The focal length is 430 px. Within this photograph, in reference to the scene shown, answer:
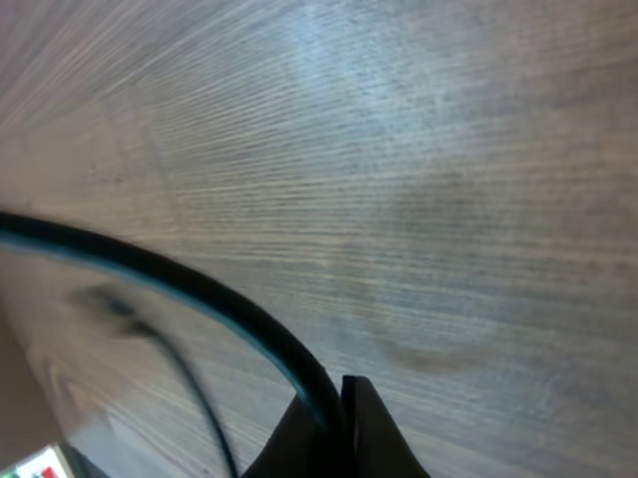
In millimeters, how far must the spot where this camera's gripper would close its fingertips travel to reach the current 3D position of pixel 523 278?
76

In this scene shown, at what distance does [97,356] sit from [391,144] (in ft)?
1.483

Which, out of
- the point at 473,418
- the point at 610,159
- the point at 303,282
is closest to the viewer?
the point at 610,159

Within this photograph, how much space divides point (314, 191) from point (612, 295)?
0.366ft

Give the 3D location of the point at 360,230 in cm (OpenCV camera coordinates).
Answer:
(1.7, -0.3, 17.1)

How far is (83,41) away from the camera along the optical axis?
10.13 inches

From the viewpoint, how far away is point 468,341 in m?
0.157

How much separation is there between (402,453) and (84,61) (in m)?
0.290

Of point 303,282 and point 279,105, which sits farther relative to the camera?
point 303,282

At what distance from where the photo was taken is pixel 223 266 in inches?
9.69

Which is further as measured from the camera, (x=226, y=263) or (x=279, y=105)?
(x=226, y=263)

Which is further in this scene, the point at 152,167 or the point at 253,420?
the point at 253,420

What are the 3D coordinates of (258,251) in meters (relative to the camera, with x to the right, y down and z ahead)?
(-0.030, 0.006, 0.220)

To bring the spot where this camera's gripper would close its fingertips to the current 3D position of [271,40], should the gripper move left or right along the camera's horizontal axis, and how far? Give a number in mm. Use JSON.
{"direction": "left", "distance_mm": 22}

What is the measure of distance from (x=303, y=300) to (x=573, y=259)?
123 mm

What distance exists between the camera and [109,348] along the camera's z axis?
44.0 centimetres

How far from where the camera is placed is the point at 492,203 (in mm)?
132

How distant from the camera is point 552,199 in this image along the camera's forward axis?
0.121 meters

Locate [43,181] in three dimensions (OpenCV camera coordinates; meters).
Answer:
(-0.240, -0.050, 0.385)

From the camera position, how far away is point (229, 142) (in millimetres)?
204

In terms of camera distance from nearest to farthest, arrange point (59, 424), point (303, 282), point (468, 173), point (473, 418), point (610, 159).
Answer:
point (610, 159), point (468, 173), point (473, 418), point (303, 282), point (59, 424)

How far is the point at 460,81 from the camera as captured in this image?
126 mm

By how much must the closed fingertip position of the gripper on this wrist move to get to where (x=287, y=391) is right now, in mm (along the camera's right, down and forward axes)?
(-22, 53, 156)

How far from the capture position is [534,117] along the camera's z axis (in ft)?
0.380

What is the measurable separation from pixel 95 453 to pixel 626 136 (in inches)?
32.27

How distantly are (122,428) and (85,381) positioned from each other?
8.4 cm

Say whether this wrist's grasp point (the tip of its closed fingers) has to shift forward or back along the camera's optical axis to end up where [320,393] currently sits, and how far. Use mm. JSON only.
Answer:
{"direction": "back", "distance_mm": 22}
